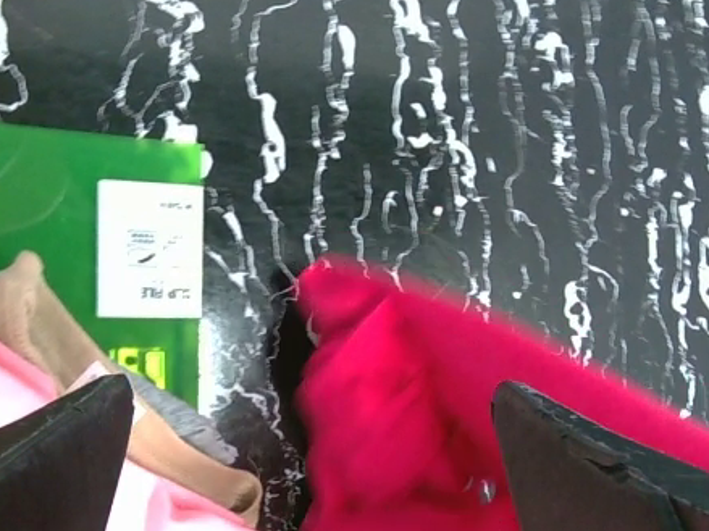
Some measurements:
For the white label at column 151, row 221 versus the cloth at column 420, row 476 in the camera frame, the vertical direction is up.
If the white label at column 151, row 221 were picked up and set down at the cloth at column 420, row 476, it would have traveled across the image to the right.
